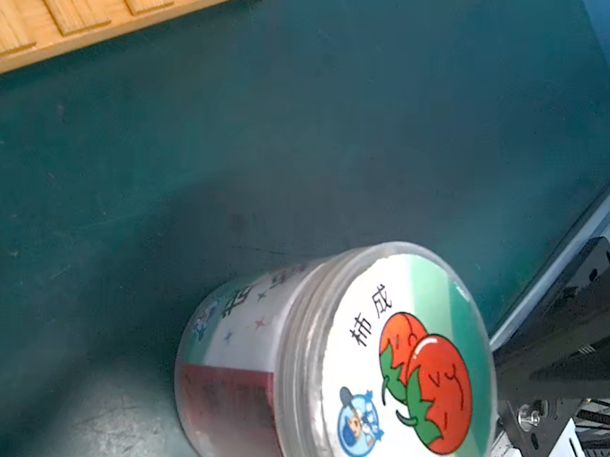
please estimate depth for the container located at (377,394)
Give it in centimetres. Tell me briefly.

Relative to the camera, the container located at (377,394) sits at a depth of 13.0 cm.

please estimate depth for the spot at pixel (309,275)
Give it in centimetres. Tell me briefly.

Relative to the camera, the spot at pixel (309,275) sits at a depth of 14.3 cm.

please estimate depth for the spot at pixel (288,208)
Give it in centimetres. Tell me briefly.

Relative to the camera, the spot at pixel (288,208) sits at a depth of 23.3 cm.

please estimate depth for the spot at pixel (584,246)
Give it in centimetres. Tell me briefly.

Relative to the camera, the spot at pixel (584,246) sits at a depth of 40.9 cm.

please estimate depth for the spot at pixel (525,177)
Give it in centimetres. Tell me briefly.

Relative to the camera, the spot at pixel (525,177) sits at a depth of 38.1 cm.

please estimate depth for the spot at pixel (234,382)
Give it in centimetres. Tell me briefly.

Relative to the camera, the spot at pixel (234,382) sits at a depth of 14.5 cm.

